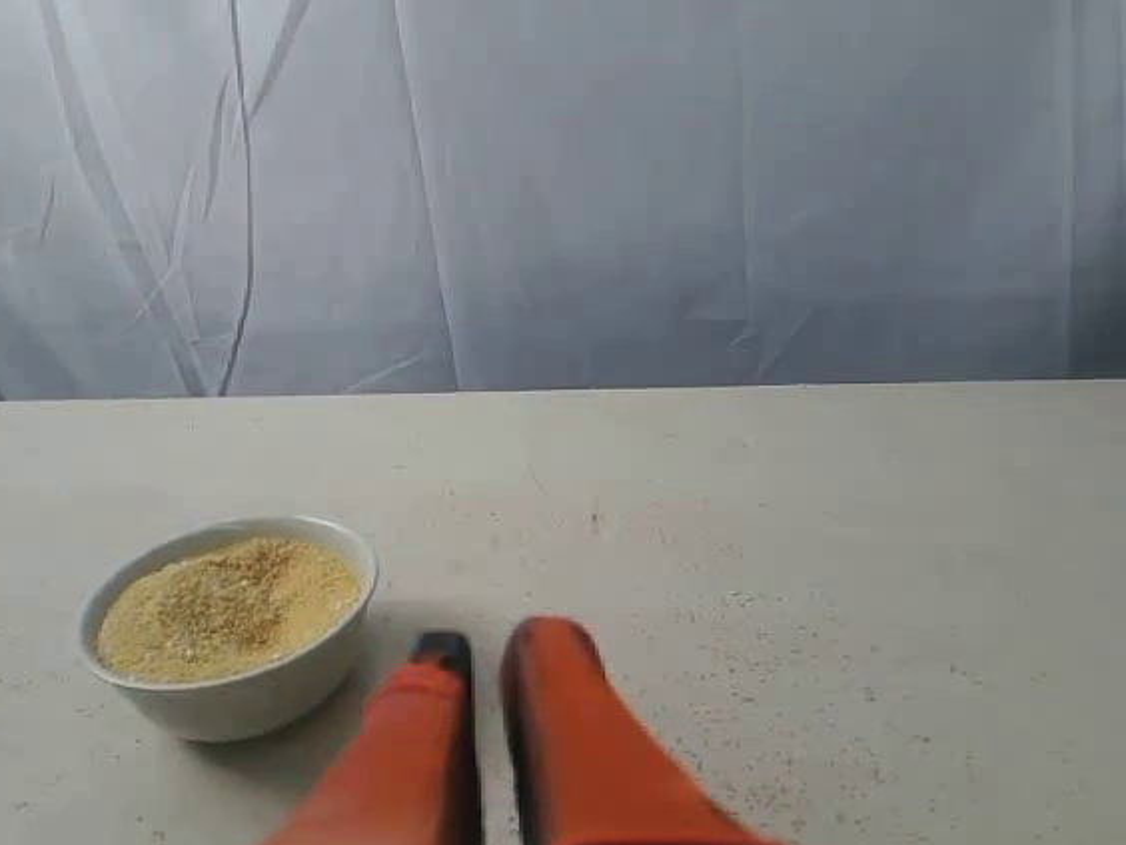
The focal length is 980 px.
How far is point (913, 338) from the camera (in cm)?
74.9
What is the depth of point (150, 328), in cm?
91.5
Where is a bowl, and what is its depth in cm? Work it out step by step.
Pixel: (258, 700)
Edge pixels: (96, 673), (374, 586)
Apparent span = √((374 - 96)² + (673 - 586)²) = 291 px
Physical span ≈ 11.1 cm
Distance from the camera = focal length × physical span / apparent span = 980 × 11.1 / 291 = 37.4 cm
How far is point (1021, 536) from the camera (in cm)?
48.9
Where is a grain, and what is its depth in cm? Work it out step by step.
Pixel: (218, 614)
Edge pixels: (97, 652), (350, 572)
Apparent span = √((350 - 97)² + (652 - 572)²) = 265 px
Physical span ≈ 10.9 cm
Distance from the camera = focal length × physical span / apparent span = 980 × 10.9 / 265 = 40.3 cm
